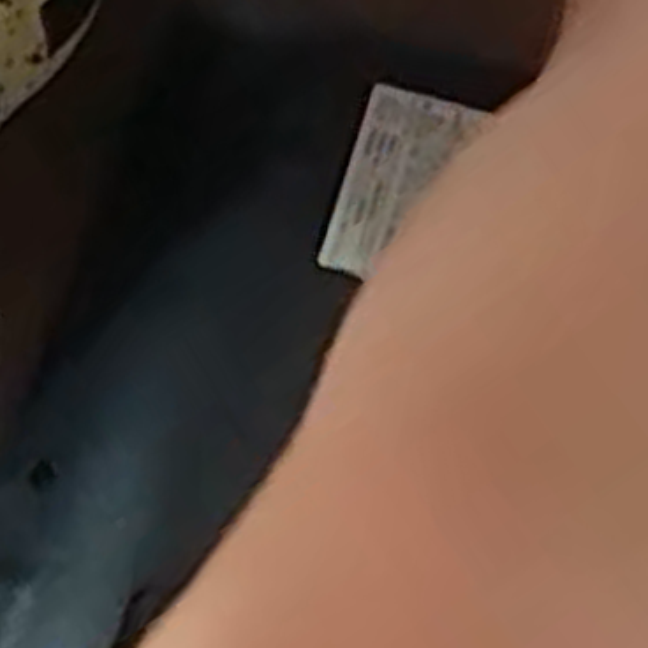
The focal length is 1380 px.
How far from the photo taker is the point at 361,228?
285mm

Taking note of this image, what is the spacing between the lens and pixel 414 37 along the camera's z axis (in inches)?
13.50

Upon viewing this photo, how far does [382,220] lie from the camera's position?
0.285 meters

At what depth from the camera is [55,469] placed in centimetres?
27.3

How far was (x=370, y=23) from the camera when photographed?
0.346 m

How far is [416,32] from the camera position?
0.344 metres
